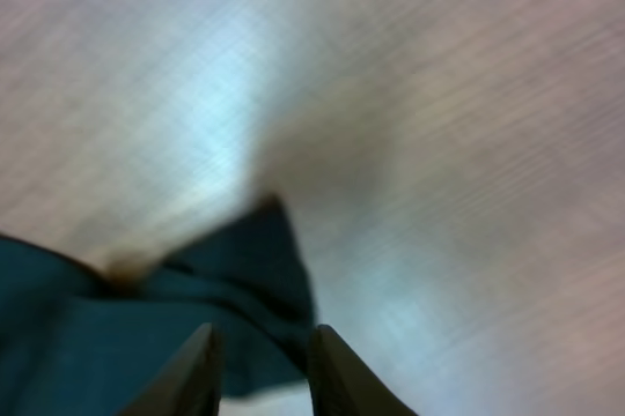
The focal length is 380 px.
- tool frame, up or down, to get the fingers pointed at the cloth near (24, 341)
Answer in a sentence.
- Go down.
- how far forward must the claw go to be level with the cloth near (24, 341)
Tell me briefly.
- Close to 0.11 meters.
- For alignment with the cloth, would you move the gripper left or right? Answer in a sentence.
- I'm going with left.
